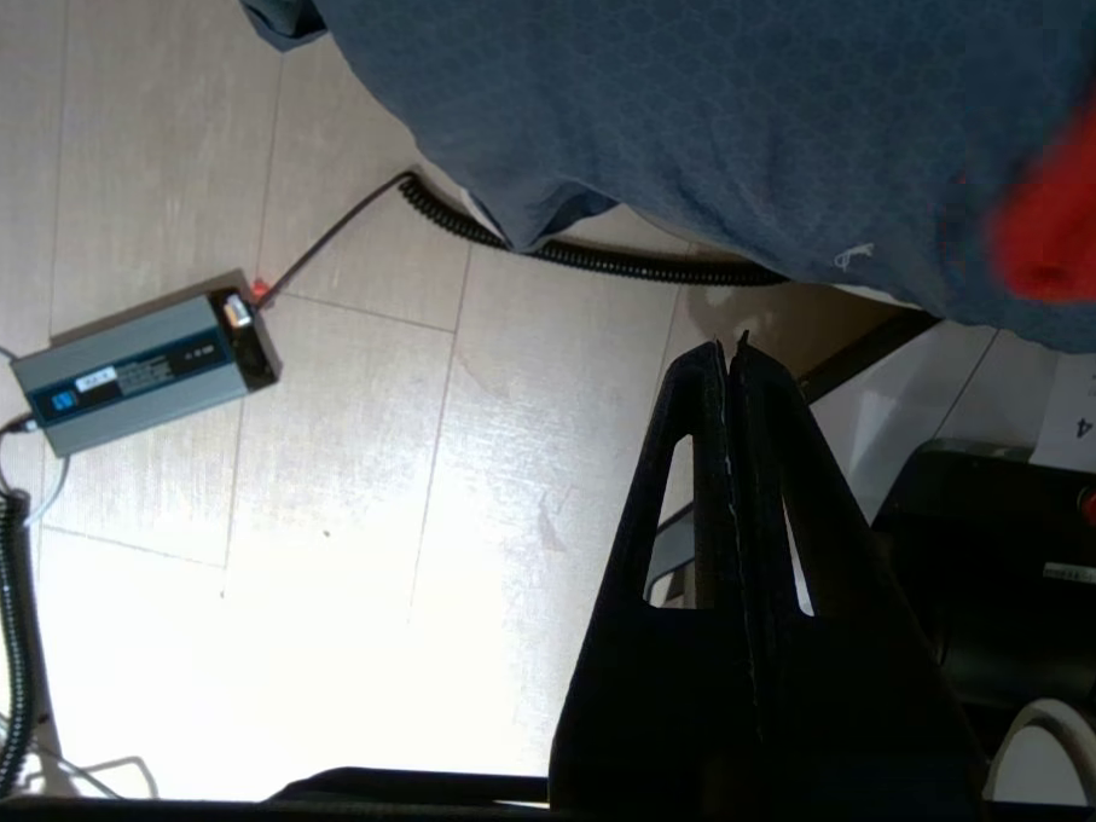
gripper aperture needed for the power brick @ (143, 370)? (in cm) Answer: 11.4 centimeters.
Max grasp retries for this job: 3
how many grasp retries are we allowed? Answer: Up to 3 grasp retries are allowed.
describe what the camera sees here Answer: A black gripper points over a pale plank floor with a grey power adapter, coiled black cables and blue-grey fabric around it.
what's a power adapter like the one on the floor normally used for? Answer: Powering or charging electrical equipment
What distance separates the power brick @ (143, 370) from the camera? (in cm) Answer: 75.8 centimeters.
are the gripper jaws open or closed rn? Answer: Closed, tips together
